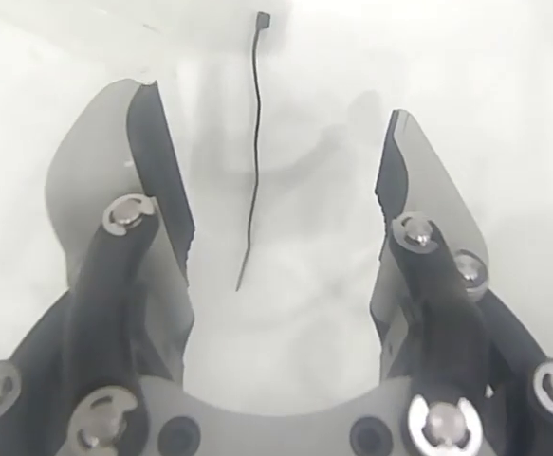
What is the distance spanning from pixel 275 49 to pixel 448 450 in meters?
0.11

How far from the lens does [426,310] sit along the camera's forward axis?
78 millimetres

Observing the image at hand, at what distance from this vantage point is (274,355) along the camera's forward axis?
0.623 feet

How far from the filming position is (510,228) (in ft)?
0.55

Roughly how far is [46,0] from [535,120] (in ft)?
0.52

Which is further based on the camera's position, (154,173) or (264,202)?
(264,202)

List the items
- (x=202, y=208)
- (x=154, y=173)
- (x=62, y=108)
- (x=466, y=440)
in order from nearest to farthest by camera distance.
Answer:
(x=466, y=440) < (x=154, y=173) < (x=62, y=108) < (x=202, y=208)

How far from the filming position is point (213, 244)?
0.532 ft

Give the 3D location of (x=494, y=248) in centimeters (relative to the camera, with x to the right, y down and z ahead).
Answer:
(8.1, 0.8, 17.2)

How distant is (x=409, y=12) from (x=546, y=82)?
5.4 centimetres

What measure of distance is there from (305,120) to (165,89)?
0.146 feet

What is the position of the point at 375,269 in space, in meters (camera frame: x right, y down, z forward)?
(0.036, 0.015, 0.173)

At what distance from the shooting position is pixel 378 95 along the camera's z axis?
13.9 cm

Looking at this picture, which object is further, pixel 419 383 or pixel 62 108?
pixel 62 108

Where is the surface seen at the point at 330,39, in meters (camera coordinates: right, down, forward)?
(0.016, -0.056, 0.129)

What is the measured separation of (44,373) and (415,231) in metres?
0.07

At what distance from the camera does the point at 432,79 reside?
5.39 inches

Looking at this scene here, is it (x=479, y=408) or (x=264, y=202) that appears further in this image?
(x=264, y=202)

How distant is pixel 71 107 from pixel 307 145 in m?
0.07

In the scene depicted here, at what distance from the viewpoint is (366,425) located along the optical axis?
0.219 ft

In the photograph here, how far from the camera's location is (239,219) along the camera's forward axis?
158 mm

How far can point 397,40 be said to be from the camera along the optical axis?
0.13 meters

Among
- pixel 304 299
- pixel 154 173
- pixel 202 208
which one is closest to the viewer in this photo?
pixel 154 173
